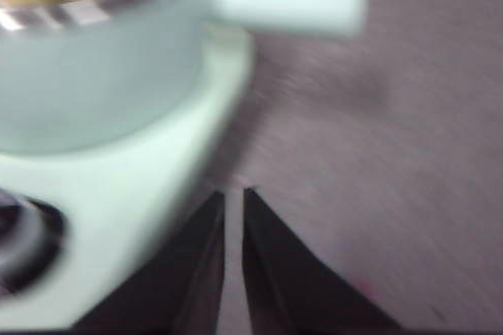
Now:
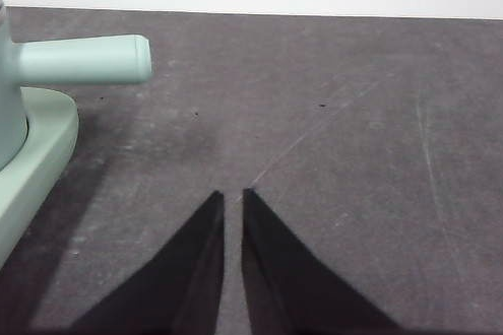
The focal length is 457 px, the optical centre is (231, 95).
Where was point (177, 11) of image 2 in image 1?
out of view
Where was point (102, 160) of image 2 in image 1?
[262, 94]
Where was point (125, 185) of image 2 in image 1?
[286, 126]
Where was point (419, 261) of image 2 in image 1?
out of view
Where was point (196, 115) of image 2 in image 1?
[362, 55]
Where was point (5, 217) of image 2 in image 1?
[186, 157]
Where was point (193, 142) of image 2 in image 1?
[358, 88]
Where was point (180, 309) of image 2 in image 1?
on the gripper
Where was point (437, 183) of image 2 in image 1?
out of view
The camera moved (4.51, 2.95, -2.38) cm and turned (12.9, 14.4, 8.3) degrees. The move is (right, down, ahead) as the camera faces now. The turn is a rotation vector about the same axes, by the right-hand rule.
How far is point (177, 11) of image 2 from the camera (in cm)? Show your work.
Same point in image 1: out of view, so can't triangulate
Depth ~ 72.2 cm
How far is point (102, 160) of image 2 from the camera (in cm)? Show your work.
Same point in image 1: (262, 94)
Lens distortion: small
Without the rotation = (262, 94) rotated by (-12.9, -14.4, -8.3) degrees = (153, 203)
Disparity in x = 153 - 102 = 51 px
Pixels from centre = 153 - 231 = -78 px
Depth = (focal length * move right - pixels from centre * move ahead) / disparity = (457 * 4.51 - (-78) * (-2.38)) / 51 = (2061.07 - 185.64) / 51 = 1875.43 / 51 = 36.8 cm
